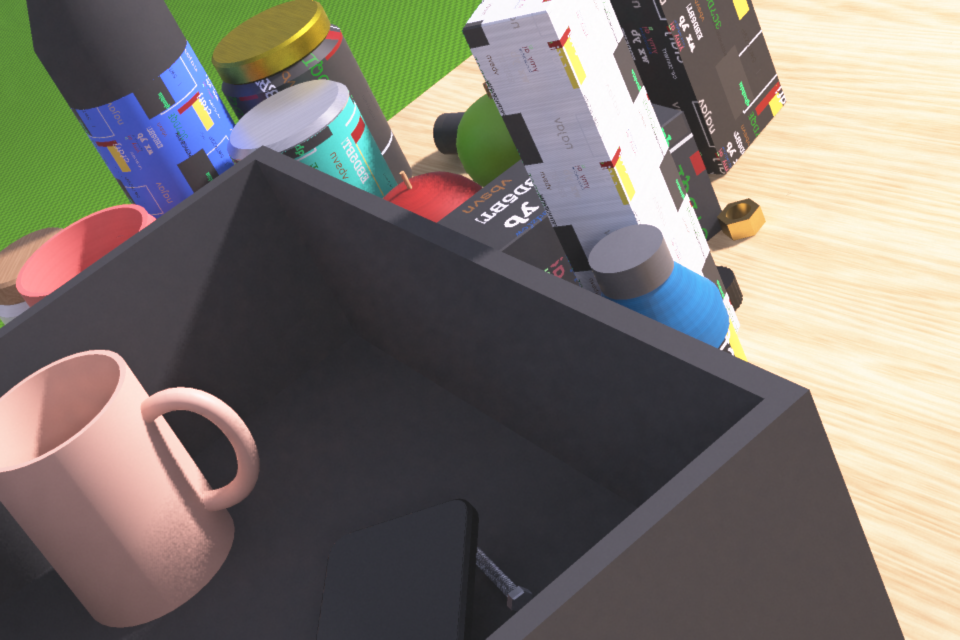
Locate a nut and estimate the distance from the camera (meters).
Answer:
[741,219], 0.754 meters

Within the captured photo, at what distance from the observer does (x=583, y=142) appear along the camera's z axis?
603 mm

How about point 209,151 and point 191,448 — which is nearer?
point 191,448

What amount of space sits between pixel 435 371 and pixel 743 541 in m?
0.306

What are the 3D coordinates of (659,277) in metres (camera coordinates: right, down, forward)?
(0.067, -0.016, 0.575)

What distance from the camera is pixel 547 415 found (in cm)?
65.0

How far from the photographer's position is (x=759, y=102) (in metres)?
0.827

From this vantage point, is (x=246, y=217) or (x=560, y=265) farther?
(x=246, y=217)

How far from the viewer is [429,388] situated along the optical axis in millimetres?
762

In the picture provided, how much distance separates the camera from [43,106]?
3960mm

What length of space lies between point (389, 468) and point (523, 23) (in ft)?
0.790

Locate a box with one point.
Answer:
(585, 128)

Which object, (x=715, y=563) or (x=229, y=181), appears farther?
(x=229, y=181)

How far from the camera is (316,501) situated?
72.5 centimetres

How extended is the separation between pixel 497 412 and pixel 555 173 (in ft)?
0.450

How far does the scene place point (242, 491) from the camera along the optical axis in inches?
27.83

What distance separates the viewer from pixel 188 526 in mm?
699

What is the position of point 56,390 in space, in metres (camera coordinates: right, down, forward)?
(-0.200, 0.033, 0.723)

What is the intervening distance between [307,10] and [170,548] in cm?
35.1
